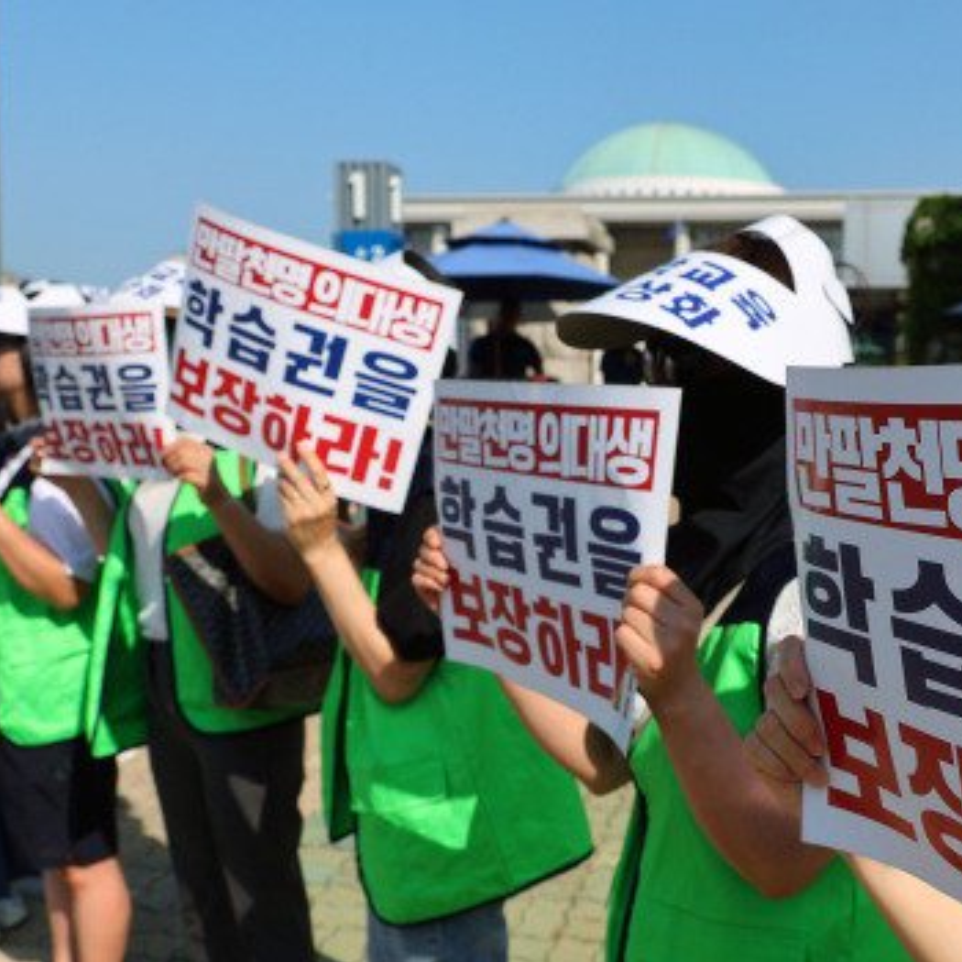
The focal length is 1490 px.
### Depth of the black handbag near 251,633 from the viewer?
approximately 223.4cm

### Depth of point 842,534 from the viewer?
approximately 127.2cm

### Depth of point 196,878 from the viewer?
approximately 252.1cm

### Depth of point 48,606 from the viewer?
approximately 269.6cm

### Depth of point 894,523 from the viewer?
approximately 122.4cm

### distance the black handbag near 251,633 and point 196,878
approximately 54.3cm

